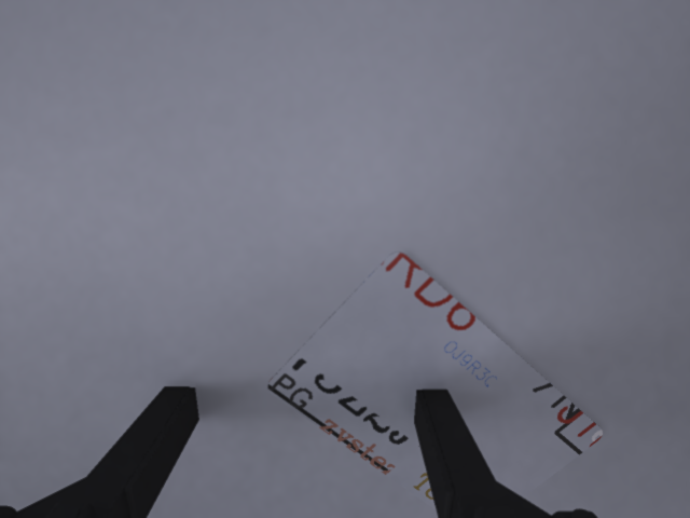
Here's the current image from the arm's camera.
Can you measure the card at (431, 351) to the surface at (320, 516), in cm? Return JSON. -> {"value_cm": 6.8}
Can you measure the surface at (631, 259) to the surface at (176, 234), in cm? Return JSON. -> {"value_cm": 11.4}
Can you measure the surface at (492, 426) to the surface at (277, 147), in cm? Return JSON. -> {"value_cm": 9.7}
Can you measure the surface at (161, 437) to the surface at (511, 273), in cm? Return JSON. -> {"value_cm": 9.3}
